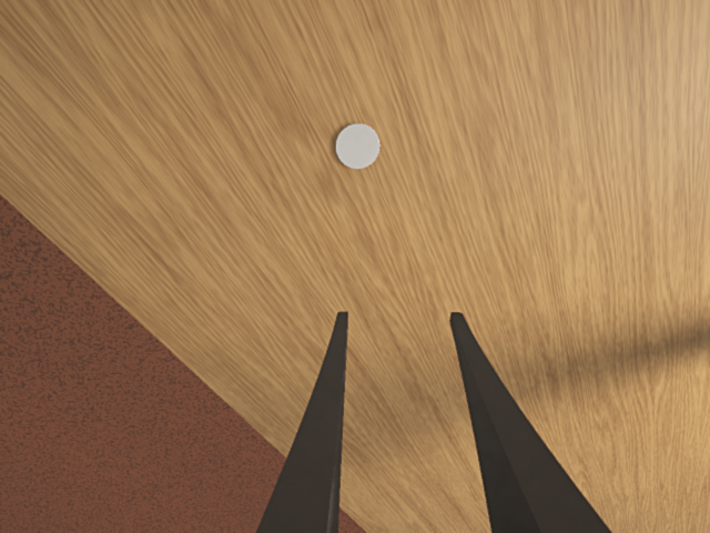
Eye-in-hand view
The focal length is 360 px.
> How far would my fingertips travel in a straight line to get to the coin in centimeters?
About 10.5 centimetres straight-line.
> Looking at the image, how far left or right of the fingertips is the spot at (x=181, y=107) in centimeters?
Close to 10.0 centimetres to the left.
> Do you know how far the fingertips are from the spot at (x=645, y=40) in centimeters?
18.0 centimetres away.
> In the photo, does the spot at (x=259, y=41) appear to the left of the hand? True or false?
True.
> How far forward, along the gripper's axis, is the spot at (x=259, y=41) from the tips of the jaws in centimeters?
I'd say 10.1 centimetres.
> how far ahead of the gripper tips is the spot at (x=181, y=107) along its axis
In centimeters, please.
Roughly 9.7 centimetres.
